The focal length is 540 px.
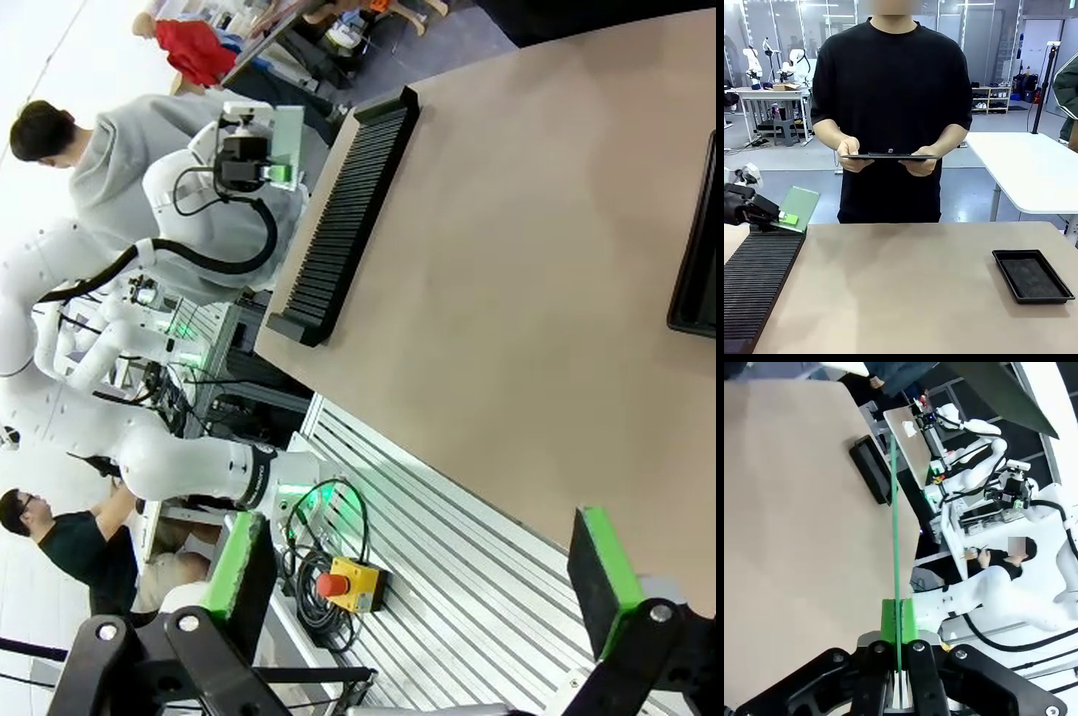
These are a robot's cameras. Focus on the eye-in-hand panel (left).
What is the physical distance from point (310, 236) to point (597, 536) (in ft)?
3.301

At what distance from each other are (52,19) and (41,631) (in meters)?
4.651

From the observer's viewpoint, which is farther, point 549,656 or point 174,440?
point 174,440

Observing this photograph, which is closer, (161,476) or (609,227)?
(609,227)

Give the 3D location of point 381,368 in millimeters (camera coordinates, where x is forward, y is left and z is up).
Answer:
(736, -32, -13)

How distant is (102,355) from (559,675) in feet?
6.279

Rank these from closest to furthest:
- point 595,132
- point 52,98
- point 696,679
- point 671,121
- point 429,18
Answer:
point 696,679
point 671,121
point 595,132
point 429,18
point 52,98

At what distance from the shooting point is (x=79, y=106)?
3.795 meters

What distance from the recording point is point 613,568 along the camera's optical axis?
0.099m

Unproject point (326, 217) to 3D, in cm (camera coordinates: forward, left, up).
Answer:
(99.4, 6.3, 26.7)

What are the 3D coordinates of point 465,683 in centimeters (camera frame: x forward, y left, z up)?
(62.4, -13.7, -44.3)

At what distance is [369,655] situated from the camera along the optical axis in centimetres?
79.6

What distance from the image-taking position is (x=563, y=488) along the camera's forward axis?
44.1 centimetres

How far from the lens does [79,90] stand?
3.752 metres

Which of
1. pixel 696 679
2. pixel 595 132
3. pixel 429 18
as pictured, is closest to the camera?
pixel 696 679

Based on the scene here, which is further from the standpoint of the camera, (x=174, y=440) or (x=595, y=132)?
(x=174, y=440)

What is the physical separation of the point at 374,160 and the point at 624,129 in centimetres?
49.5

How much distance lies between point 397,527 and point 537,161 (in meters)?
0.590

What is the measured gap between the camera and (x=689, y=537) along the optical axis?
0.328 m

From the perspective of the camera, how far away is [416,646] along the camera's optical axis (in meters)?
0.719

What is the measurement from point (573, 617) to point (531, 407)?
0.264 m

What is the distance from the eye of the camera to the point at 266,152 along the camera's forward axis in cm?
78.1

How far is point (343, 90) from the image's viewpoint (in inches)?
148.80
